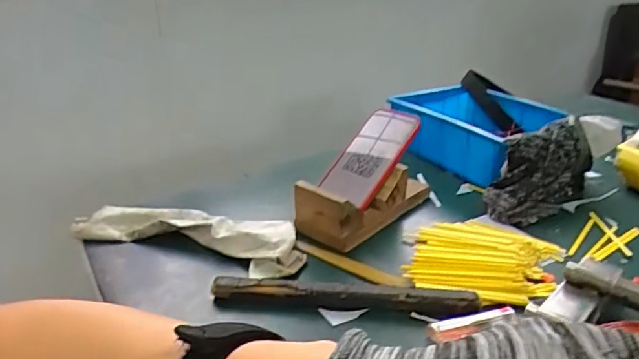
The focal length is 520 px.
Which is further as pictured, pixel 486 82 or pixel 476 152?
pixel 486 82

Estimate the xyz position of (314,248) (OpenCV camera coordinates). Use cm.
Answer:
(-0.6, 8.0, 59.7)

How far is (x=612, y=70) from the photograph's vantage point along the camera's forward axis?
1.973 meters

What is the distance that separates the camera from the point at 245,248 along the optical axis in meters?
0.573

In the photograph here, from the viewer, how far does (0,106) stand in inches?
38.48

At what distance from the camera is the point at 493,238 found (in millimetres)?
612

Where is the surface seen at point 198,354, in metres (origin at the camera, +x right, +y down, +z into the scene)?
(-0.047, 0.068, 0.202)

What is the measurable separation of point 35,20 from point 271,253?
63.7 cm

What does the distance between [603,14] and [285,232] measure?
1715mm

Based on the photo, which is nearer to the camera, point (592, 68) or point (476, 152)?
point (476, 152)

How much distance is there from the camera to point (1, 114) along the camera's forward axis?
0.983 m

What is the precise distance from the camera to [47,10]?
859mm

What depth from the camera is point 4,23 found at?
2.810ft

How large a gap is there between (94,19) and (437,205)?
2.230 feet

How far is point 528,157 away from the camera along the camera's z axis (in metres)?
0.683

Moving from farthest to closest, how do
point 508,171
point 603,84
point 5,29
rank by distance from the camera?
point 603,84, point 5,29, point 508,171

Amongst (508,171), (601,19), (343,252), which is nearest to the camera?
(343,252)

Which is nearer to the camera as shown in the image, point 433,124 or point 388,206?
point 388,206

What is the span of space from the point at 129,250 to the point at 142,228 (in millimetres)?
29

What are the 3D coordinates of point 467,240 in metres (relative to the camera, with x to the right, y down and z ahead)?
(0.172, 0.071, 0.600)

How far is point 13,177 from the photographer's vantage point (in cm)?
104.5

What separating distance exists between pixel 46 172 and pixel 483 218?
2.778 feet

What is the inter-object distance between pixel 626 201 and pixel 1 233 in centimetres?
117.9
